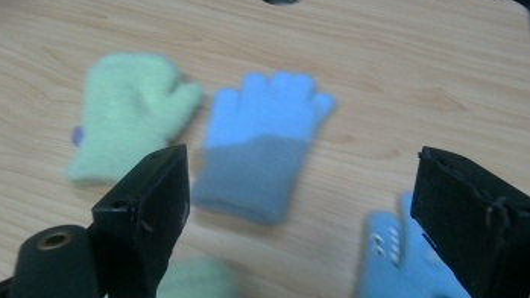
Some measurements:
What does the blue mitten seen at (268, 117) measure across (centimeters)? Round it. About 7 cm
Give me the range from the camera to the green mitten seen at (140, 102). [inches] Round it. About 9 in
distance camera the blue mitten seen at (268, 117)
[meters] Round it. About 0.23 m
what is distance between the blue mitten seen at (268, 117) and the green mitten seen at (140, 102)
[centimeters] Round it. About 9 cm
